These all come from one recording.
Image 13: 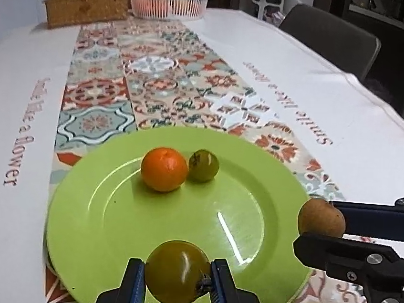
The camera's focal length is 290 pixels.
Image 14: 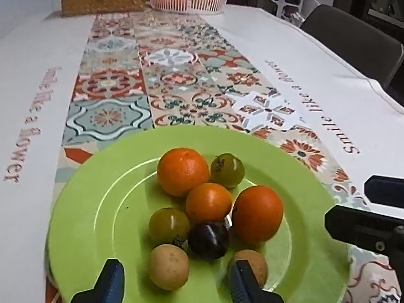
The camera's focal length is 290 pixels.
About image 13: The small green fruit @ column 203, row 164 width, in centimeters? 2.8
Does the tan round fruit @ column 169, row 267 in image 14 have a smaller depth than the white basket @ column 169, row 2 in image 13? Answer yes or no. yes
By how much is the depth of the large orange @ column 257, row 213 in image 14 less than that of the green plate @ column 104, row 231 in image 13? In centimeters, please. 5.3
